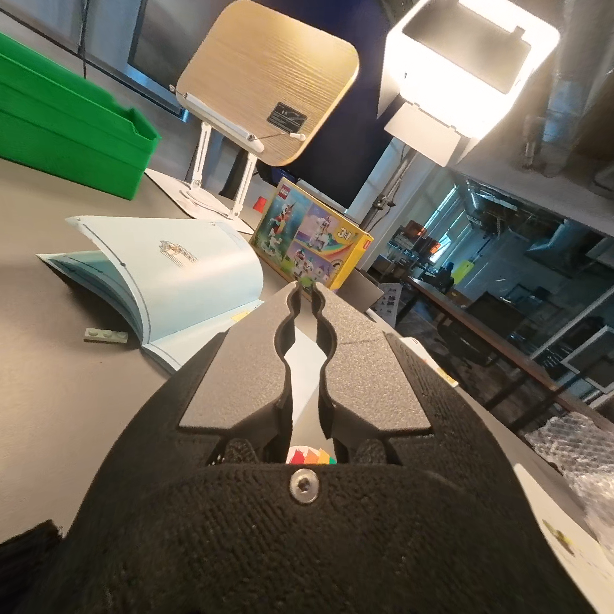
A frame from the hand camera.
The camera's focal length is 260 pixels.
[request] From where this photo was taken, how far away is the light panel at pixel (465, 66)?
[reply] 36.3 centimeters
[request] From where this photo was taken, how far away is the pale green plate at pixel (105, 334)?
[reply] 17.8 centimeters
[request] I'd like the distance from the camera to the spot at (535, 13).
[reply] 34.4 centimeters
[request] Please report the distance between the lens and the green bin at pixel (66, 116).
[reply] 29.0 centimeters
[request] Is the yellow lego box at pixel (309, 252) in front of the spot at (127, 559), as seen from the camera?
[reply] no
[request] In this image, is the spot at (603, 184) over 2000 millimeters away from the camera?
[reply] yes
